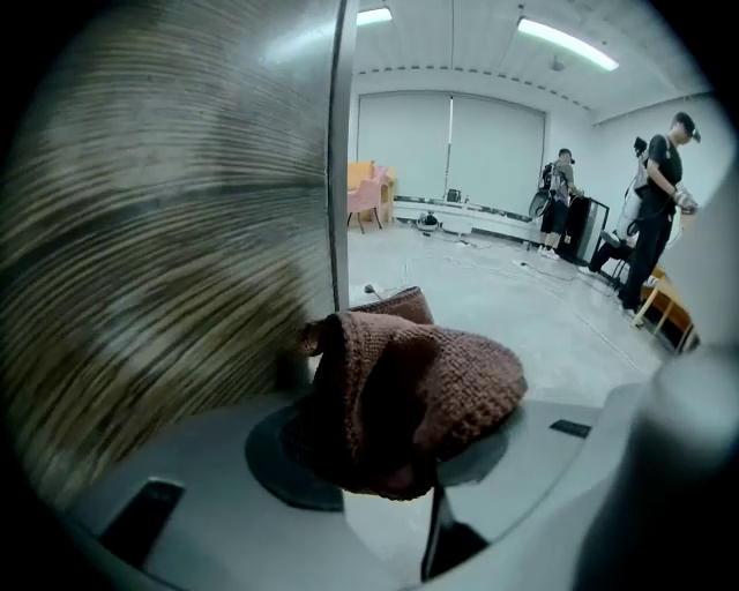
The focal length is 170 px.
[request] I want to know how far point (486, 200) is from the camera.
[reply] 255.0 cm
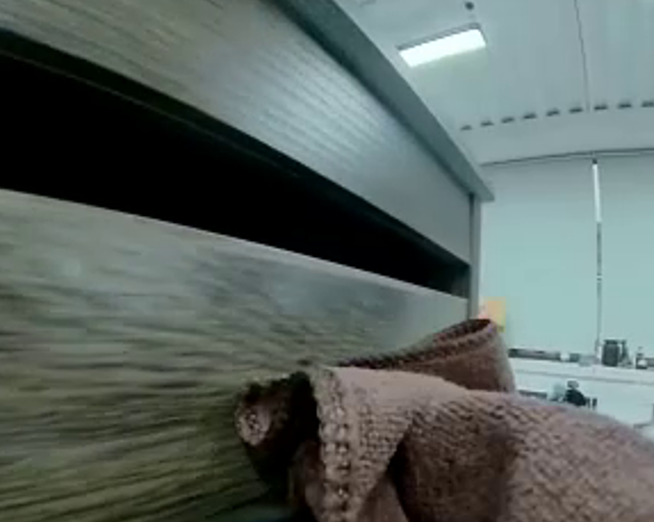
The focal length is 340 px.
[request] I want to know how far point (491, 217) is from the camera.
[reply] 351.9 cm
